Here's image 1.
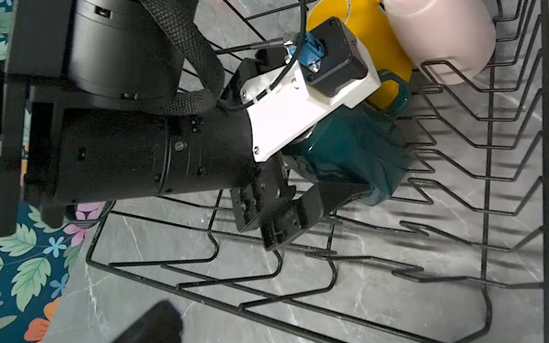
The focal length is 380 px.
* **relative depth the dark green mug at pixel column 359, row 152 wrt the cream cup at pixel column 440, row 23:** 4.1 cm
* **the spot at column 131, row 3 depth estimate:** 17.7 cm
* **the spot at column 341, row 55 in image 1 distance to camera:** 20.7 cm
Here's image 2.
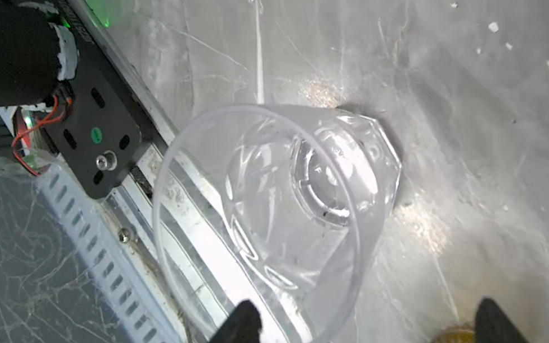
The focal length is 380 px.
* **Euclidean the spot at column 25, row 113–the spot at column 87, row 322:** 15.1 cm
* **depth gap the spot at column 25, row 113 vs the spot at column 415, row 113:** 14.0 cm
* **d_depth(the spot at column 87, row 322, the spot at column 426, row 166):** 15.5 cm
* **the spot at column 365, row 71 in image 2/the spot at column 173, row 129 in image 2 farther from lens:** the spot at column 173, row 129 in image 2
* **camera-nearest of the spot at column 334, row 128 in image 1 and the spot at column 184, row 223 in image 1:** the spot at column 334, row 128 in image 1
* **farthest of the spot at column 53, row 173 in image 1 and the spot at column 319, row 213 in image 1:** the spot at column 319, row 213 in image 1
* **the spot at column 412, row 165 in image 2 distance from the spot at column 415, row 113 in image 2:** 2.6 cm
